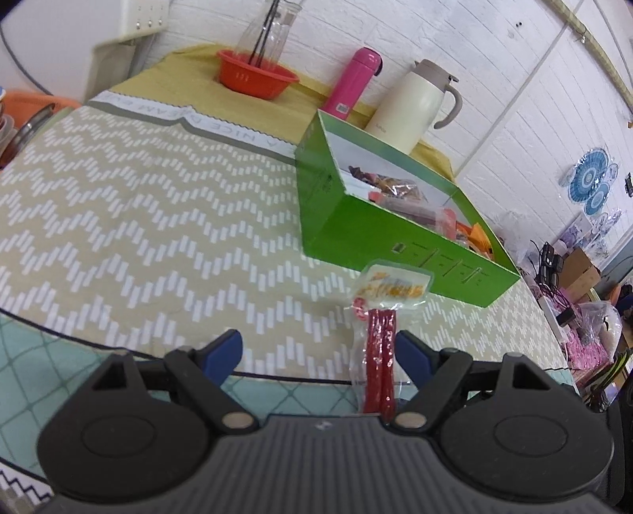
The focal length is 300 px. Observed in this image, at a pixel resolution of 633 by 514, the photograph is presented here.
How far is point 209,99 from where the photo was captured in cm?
38.9

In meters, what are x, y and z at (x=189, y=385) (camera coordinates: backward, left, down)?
(-0.071, 0.038, 0.034)

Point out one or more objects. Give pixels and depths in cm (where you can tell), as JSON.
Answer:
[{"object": "red basket", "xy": [255, 75], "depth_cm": 44.6}, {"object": "pink bottle", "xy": [354, 85], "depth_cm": 57.7}, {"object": "green box", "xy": [356, 233], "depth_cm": 23.6}, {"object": "orange basin", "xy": [24, 103]}, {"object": "cream jug", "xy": [415, 105], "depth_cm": 59.1}]

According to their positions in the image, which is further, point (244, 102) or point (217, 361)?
point (244, 102)

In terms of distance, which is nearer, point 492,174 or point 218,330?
point 218,330

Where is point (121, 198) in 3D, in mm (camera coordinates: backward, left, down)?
(-185, 160, -51)

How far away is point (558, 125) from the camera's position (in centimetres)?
73.7

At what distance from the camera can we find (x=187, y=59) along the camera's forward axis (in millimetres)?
490

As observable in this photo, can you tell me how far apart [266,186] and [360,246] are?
0.12 metres

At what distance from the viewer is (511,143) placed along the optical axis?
794 millimetres

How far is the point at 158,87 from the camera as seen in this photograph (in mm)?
346

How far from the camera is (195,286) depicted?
17.5 cm

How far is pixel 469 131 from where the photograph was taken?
766 millimetres

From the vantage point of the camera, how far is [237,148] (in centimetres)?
32.0

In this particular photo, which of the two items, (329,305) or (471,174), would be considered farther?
(471,174)

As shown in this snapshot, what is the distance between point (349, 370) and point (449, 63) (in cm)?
79.9

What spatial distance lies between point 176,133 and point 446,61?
0.70 metres

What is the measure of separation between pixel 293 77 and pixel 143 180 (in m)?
0.47
